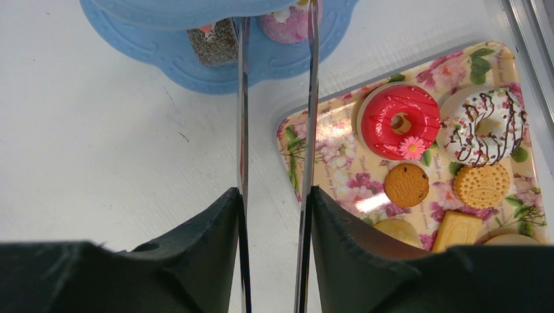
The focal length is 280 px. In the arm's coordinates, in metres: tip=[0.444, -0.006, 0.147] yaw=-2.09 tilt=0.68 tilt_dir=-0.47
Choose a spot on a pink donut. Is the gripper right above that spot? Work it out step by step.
Pink donut: pixel (291, 26)
Where the gripper would land: (281, 153)
Offset right in the picture ≈ 0.008 m
Offset up in the picture ≈ 0.103 m
Picture right, in the arm's axes = (cos(yaw), sin(yaw)) = (cos(-2.09), sin(-2.09)) = (-0.496, -0.868)
Picture up, in the arm's axes = (-sin(yaw), cos(yaw)) = (0.868, -0.496)
Move = offset right × picture right + offset up × picture up = 0.008 × (-0.496, -0.868) + 0.103 × (0.868, -0.496) = (0.085, -0.058) m
New position = tip + move = (0.444, -0.006) + (0.085, -0.058) = (0.529, -0.064) m
Distance to move = √(0.085² + (-0.058)²) = 0.103 m
Lined up (within 0.02 m)? 0.103 ≥ 0.02, so no
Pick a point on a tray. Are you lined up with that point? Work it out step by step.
Tray: pixel (340, 156)
Where the gripper would land: (281, 153)
Offset right in the picture ≈ 0.056 m
Offset up in the picture ≈ -0.005 m
Picture right, in the arm's axes = (cos(yaw), sin(yaw)) = (cos(-2.09), sin(-2.09)) = (-0.496, -0.868)
Picture up, in the arm's axes = (-sin(yaw), cos(yaw)) = (0.868, -0.496)
Move = offset right × picture right + offset up × picture up = 0.056 × (-0.496, -0.868) + (-0.005) × (0.868, -0.496) = (-0.032, -0.046) m
New position = tip + move = (0.444, -0.006) + (-0.032, -0.046) = (0.412, -0.052) m
Distance to move = √((-0.032)² + (-0.046)²) = 0.056 m
Lined up (within 0.02 m)? 0.056 ≥ 0.02, so no
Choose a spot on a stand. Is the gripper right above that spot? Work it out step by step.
Stand: pixel (164, 49)
Where the gripper would land: (281, 153)
Offset right in the picture ≈ -0.104 m
Offset up in the picture ≈ 0.093 m
Picture right, in the arm's axes = (cos(yaw), sin(yaw)) = (cos(-2.09), sin(-2.09)) = (-0.496, -0.868)
Picture up, in the arm's axes = (-sin(yaw), cos(yaw)) = (0.868, -0.496)
Move = offset right × picture right + offset up × picture up = -0.104 × (-0.496, -0.868) + 0.093 × (0.868, -0.496) = (0.132, 0.044) m
New position = tip + move = (0.444, -0.006) + (0.132, 0.044) = (0.576, 0.038) m
Distance to move = √(0.132² + 0.044²) = 0.139 m
Lined up (within 0.02 m)? 0.139 ≥ 0.02, so no
